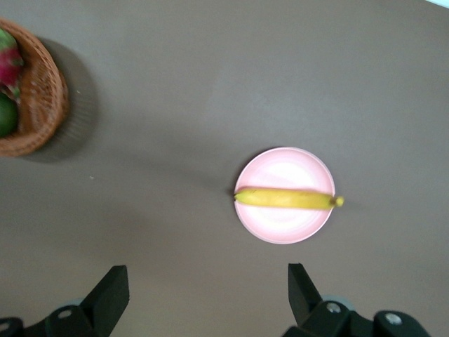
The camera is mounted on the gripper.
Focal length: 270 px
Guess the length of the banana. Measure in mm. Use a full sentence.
Based on the photo, the length of the banana is estimated at 212 millimetres.
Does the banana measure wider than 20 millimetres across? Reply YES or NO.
YES
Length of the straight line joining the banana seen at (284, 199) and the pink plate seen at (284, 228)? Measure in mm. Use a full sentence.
The distance of the banana from the pink plate is about 77 millimetres.
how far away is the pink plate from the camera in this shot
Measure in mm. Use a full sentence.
Looking through the camera, the pink plate is about 574 millimetres away.
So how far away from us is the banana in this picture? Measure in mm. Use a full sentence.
The range from the camera to the banana is 534 millimetres.
